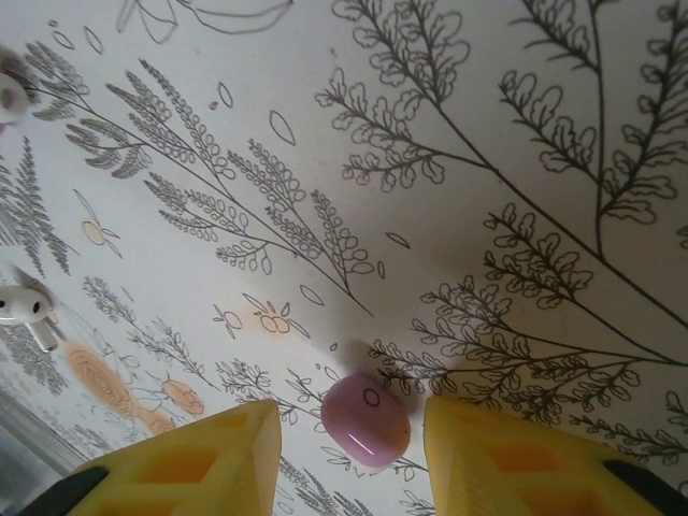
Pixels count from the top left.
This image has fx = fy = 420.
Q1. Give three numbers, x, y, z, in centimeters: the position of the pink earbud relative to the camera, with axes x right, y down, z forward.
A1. [0.4, 3.6, 9.2]

